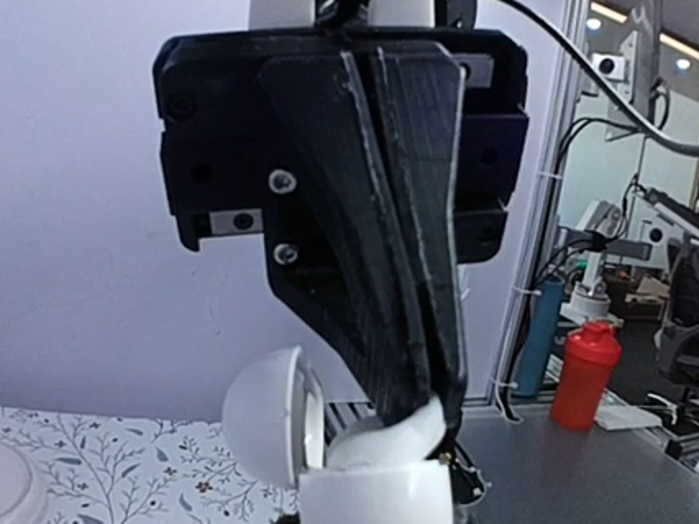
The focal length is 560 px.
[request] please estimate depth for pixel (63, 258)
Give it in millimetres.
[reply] 653 millimetres.
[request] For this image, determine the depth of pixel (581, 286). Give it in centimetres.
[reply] About 137.6 centimetres from the camera.
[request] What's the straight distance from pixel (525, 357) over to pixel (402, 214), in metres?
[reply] Around 0.831 metres, point to point.
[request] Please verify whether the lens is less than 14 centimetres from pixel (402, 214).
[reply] yes
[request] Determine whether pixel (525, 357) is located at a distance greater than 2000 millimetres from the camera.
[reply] no
